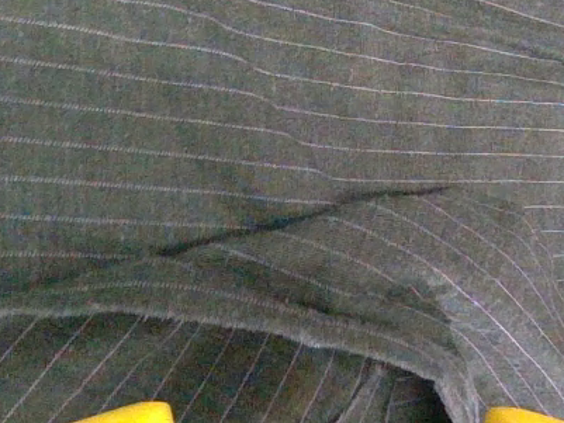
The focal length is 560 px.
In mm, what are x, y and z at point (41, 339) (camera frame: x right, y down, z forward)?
(-71, 38, 167)

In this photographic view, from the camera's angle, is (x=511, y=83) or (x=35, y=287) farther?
(x=511, y=83)

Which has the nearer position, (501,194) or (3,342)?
(3,342)

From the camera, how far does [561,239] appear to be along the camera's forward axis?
256 mm

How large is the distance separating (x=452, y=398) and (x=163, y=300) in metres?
0.10

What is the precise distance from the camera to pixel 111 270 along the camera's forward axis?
0.17 meters

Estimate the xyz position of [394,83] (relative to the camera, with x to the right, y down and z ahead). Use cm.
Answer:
(4.5, -5.1, 21.8)

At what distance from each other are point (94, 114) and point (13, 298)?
61 millimetres

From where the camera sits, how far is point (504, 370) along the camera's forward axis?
227 millimetres

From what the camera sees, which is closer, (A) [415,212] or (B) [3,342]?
(B) [3,342]

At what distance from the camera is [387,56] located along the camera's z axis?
0.710 ft

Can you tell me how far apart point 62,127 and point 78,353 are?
69 millimetres

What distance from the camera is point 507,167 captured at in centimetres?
24.1

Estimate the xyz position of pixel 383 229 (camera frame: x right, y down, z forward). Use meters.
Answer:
(0.037, 0.007, 0.199)

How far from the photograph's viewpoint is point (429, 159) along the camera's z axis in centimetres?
22.6

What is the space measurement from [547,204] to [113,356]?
0.20 m

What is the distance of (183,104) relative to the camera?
7.40 inches

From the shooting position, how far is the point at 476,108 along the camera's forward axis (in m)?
0.23

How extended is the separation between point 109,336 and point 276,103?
97mm

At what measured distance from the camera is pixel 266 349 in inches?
7.48

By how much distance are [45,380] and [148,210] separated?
6.0cm
